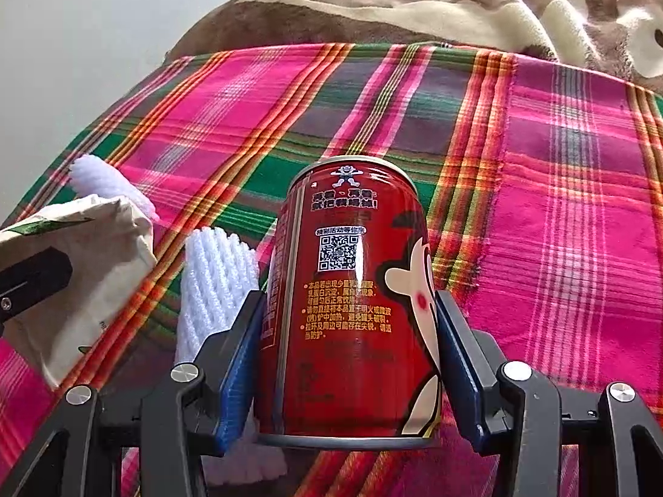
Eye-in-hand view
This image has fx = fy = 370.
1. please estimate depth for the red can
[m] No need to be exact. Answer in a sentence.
The red can lies at roughly 0.08 m from the camera.
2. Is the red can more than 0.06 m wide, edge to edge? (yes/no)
no
